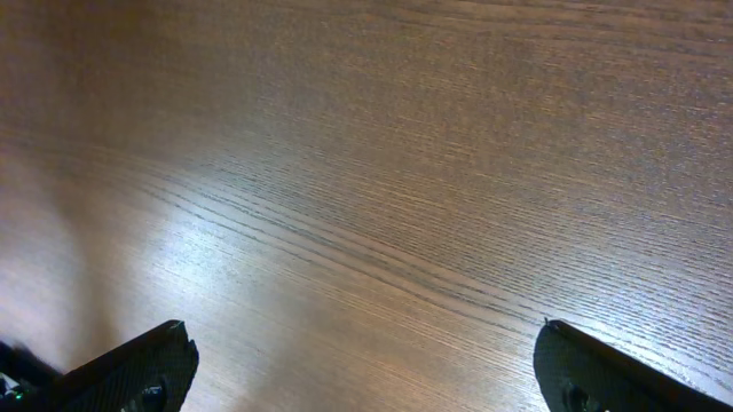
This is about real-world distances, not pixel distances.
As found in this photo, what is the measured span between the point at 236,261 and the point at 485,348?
8.04 inches

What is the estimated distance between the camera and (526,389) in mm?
243

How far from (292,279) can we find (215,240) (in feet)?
0.26

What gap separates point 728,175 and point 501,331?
142 millimetres

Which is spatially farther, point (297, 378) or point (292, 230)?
point (297, 378)

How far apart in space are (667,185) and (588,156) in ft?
0.13

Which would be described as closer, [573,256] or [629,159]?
[629,159]

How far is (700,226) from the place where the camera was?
18.4 centimetres

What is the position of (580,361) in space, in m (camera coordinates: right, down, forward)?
(0.045, 0.033, 0.077)

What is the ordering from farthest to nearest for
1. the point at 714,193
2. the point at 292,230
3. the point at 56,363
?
1. the point at 56,363
2. the point at 292,230
3. the point at 714,193

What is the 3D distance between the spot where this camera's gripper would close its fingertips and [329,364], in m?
0.23

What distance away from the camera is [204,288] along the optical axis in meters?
0.34

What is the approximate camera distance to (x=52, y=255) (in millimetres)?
422

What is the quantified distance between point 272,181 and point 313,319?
0.376ft

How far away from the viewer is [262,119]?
0.869ft

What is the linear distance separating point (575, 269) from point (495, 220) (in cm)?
5.2

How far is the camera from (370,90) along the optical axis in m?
0.23

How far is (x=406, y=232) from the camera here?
245mm

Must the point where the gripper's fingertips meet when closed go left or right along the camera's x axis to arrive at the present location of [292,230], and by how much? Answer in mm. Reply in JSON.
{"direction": "left", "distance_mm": 53}

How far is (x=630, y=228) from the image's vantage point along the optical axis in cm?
19.5

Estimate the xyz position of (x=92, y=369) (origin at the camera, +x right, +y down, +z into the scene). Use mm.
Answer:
(-48, 29, 66)

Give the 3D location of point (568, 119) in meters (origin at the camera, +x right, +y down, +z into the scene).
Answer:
(0.107, -0.045, 0.193)

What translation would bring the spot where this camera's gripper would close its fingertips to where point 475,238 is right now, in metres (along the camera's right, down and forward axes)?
(0.070, -0.014, 0.134)

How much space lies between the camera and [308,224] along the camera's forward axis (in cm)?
27.3

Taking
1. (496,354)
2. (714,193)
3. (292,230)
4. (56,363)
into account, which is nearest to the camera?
(714,193)

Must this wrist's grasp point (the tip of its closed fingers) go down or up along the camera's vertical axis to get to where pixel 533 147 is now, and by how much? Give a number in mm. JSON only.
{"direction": "up", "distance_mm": 66}

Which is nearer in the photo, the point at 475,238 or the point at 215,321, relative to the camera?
the point at 475,238
